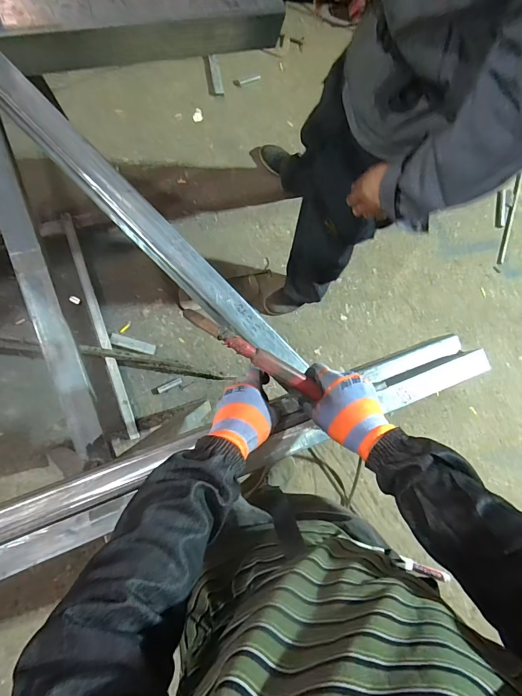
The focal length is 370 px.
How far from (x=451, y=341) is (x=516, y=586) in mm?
432

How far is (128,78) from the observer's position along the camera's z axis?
4.460 ft

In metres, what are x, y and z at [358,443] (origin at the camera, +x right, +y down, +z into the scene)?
(0.120, 0.118, 0.463)

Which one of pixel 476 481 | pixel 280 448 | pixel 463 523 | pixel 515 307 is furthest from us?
pixel 515 307

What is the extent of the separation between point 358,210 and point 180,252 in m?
0.39

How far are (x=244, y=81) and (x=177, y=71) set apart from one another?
258mm

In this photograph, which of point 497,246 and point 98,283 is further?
point 497,246

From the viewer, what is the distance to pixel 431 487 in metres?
0.40

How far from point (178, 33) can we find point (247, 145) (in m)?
0.81

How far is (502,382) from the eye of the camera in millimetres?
1598

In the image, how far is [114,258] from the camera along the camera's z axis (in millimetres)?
1276

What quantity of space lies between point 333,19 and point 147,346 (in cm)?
154.8

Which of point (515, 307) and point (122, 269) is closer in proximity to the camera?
point (122, 269)

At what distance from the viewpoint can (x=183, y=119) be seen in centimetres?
140.0

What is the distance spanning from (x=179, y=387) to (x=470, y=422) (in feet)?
3.89

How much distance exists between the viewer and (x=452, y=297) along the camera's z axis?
1611 millimetres

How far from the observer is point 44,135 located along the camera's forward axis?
1.741ft

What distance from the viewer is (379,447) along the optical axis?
0.44 m

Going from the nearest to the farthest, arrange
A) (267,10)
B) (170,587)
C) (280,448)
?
(170,587), (280,448), (267,10)

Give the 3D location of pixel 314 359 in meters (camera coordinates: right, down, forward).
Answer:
(0.204, 0.045, 1.435)

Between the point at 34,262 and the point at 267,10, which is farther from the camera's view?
the point at 267,10

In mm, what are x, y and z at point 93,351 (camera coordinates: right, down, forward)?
(-526, 11, 1173)

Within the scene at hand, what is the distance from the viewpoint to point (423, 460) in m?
0.40
